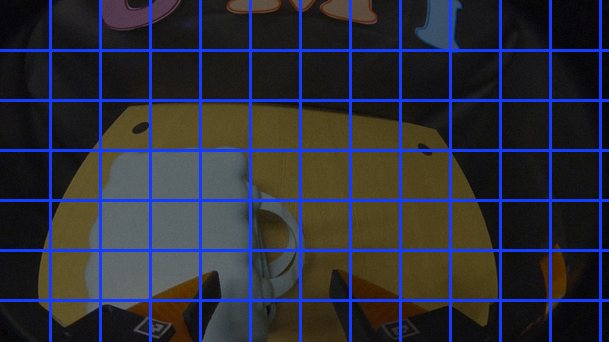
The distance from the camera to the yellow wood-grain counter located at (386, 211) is 43 cm.
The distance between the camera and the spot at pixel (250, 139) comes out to 50 cm.
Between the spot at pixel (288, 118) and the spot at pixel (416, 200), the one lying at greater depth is the spot at pixel (288, 118).
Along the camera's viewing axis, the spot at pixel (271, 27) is 39 cm out.
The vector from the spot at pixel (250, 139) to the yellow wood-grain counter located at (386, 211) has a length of 36 cm.
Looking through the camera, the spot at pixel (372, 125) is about 63 cm away.
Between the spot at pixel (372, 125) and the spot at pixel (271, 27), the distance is 42 cm.
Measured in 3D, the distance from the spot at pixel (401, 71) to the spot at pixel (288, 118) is 36 cm.
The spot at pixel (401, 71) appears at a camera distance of 50 cm.
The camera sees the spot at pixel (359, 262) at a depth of 34 cm.
